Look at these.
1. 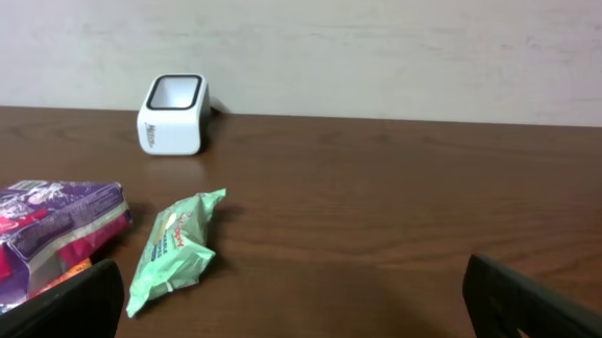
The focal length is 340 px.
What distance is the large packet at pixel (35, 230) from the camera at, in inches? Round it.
10
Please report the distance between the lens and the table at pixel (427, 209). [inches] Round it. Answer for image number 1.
15
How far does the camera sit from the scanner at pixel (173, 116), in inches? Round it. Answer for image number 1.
18
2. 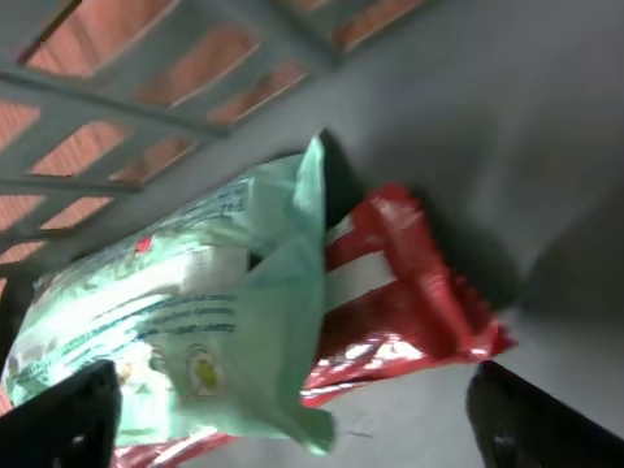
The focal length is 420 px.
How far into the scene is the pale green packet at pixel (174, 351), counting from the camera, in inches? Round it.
3
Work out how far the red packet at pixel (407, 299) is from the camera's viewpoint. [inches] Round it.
4
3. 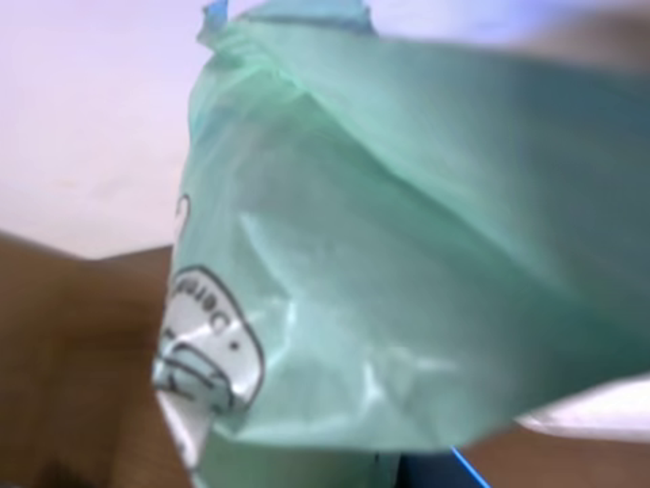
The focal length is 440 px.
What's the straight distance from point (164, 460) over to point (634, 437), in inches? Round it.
16
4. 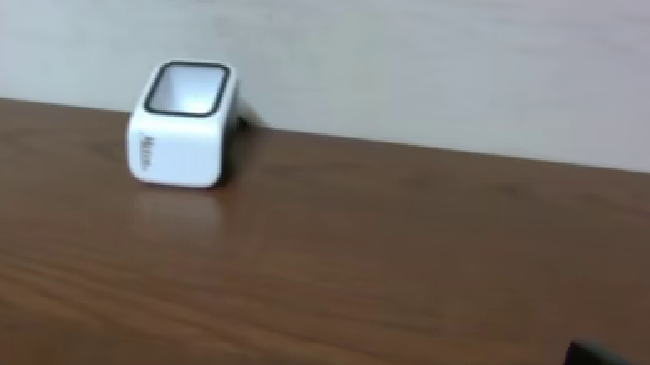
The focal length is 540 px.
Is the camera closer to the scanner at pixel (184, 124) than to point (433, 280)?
No.
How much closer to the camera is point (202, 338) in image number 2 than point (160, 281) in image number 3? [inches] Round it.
20
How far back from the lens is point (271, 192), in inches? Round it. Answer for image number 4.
20
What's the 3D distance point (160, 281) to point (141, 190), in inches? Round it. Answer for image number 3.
8
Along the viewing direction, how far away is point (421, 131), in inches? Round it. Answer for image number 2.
4
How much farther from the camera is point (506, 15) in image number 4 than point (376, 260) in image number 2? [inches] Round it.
17
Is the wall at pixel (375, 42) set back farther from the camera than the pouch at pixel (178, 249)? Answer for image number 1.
Yes.
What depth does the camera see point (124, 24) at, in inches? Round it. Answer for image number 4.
24
